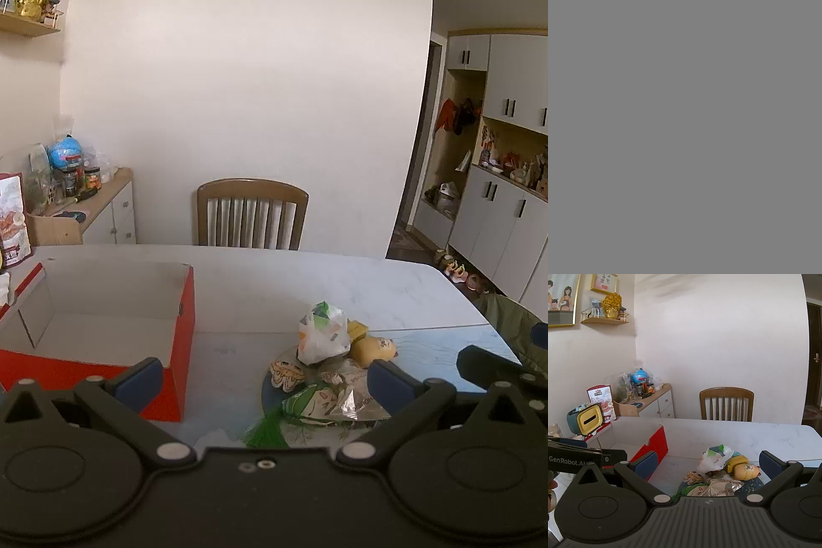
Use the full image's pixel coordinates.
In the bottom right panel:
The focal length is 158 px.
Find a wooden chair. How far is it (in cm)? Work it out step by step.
Position in the image: (727, 404)
Opposite edges: (700, 402), (753, 405)
Size in pixels = √((753 − 700)² + (405 − 402)²) = 53 px
Real size ≈ 43.0 cm
Depth = focal length × real size / size in pixels = 158 × 43.0 / 53 = 128.2 cm
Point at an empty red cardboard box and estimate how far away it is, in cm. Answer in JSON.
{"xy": [655, 445], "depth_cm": 47.6}
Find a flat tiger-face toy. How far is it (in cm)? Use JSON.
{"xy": [692, 477], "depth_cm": 40.6}
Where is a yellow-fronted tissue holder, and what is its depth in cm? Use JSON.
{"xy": [589, 419], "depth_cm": 66.4}
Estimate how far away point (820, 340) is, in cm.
212.9
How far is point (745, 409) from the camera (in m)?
1.285
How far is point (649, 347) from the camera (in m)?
1.307
